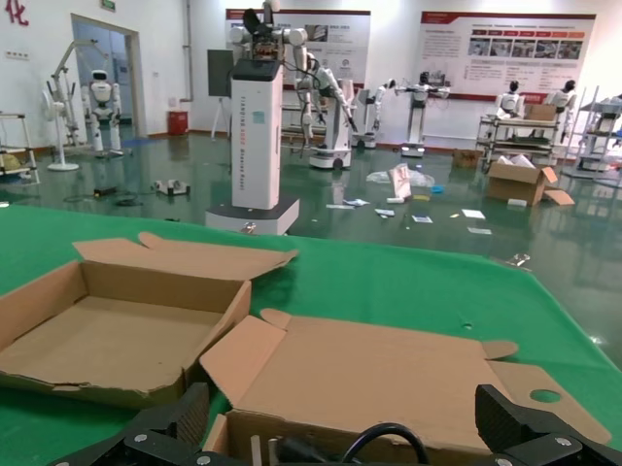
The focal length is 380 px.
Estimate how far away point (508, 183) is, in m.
4.447
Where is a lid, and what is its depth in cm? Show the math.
Location: (197, 259)
Opposite edges: (75, 242), (278, 267)
Size in pixels = √((278 - 75)² + (267 - 242)²) = 205 px
Actual size ≈ 30.5 cm
Depth = focal length × actual size / size in pixels = 380 × 30.5 / 205 = 56.5 cm
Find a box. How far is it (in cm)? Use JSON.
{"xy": [113, 329], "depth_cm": 45.9}
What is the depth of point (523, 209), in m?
4.204
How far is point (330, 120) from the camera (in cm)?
550.4
